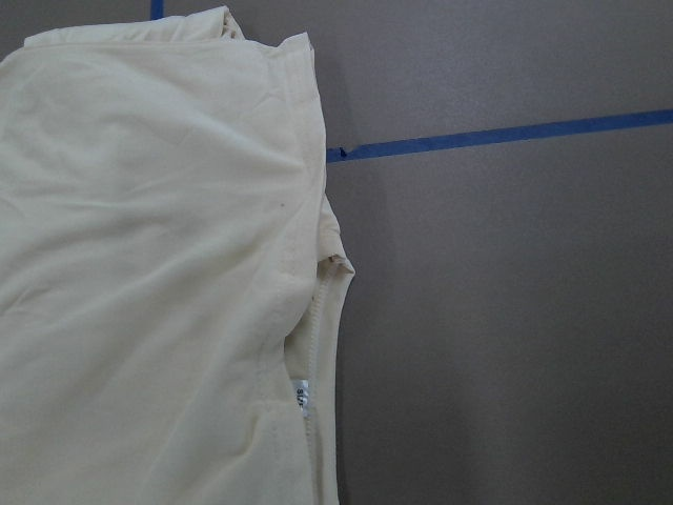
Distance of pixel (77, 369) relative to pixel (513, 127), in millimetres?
306
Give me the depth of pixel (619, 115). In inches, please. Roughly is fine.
12
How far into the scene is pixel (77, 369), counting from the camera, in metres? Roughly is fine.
0.28
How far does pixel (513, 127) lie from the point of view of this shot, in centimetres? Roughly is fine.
32
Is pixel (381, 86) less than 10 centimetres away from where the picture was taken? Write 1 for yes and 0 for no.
0
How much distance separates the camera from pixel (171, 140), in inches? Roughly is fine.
13
